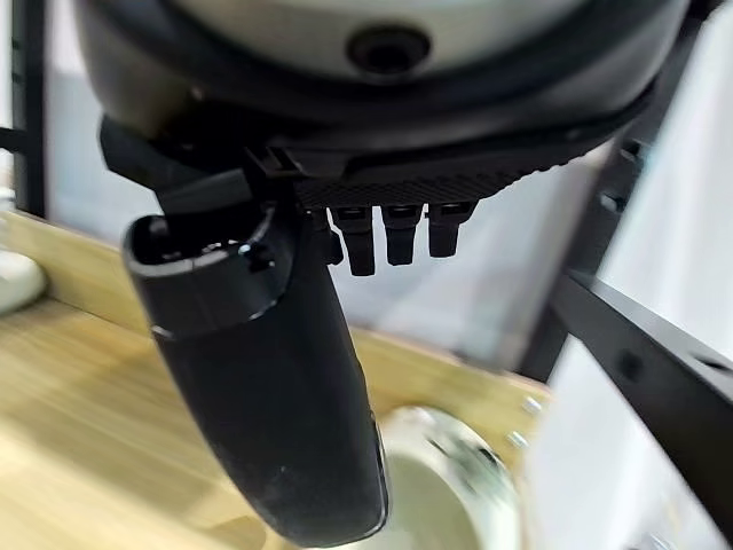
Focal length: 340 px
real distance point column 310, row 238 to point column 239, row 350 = 2.4 centimetres
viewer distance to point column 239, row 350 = 6.1 centimetres
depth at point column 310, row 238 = 6.4 centimetres
